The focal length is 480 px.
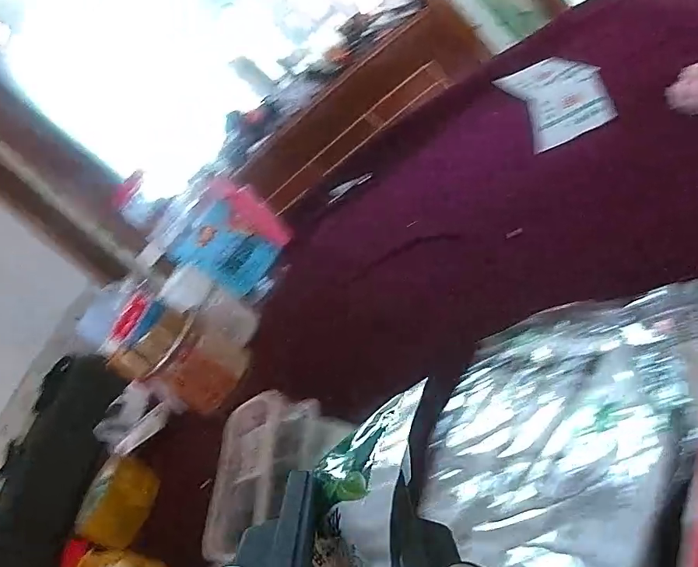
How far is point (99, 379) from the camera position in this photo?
1.408 m

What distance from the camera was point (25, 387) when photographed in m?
1.348

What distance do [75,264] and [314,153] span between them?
3.394 ft

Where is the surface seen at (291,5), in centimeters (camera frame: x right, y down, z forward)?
(-15.9, -80.8, 120.1)

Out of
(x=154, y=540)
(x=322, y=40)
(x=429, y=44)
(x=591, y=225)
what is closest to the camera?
(x=591, y=225)

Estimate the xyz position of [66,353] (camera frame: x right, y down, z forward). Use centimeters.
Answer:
(-103.2, 22.2, 151.8)

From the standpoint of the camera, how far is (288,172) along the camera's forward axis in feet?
4.116

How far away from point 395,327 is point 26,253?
5.569 ft

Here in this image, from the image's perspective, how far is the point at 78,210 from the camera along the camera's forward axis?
1.588 meters

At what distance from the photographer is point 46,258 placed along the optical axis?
1.541 meters

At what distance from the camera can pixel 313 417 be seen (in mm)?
245

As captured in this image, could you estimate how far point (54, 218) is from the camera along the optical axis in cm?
154.9

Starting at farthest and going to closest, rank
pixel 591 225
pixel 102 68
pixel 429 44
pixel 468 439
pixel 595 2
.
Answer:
1. pixel 102 68
2. pixel 429 44
3. pixel 595 2
4. pixel 591 225
5. pixel 468 439

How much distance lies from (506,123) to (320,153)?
83.9 cm

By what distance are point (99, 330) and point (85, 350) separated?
1.249 metres

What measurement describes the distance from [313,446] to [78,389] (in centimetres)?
142.4

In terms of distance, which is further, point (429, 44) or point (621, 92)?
point (429, 44)

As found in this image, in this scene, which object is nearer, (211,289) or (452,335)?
(452,335)

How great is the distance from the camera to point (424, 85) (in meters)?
1.100

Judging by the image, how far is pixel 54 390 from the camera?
4.425 ft

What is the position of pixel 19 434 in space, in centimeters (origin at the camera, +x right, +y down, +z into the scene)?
(-109.7, 45.5, 125.2)

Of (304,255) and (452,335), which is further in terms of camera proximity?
(304,255)

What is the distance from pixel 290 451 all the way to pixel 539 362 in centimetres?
12.8
